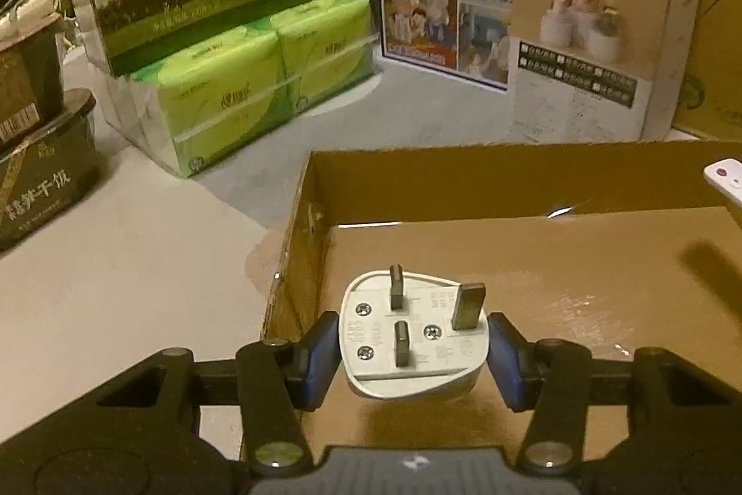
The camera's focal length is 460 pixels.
Sweeping the white remote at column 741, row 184 away from the white plug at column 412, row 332 means moving it which way in the image, right or left?
Right

Quick one: tapping the white remote to move it nearer the white plug. left or right side, as seen in the image?
Right

